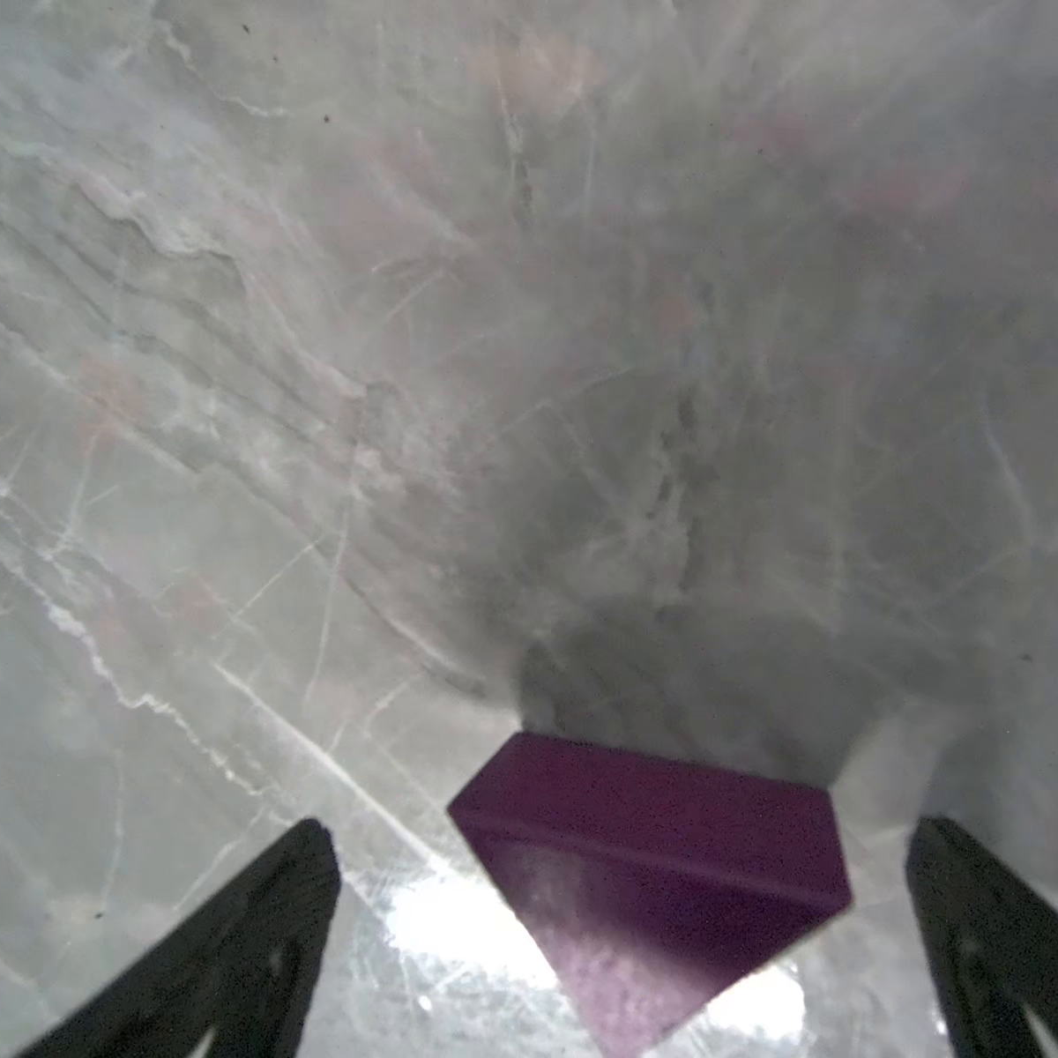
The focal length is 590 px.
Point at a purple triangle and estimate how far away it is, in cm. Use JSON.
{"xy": [647, 870], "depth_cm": 8.4}
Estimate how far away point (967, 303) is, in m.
0.097
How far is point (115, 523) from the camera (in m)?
0.136
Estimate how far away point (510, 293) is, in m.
0.113
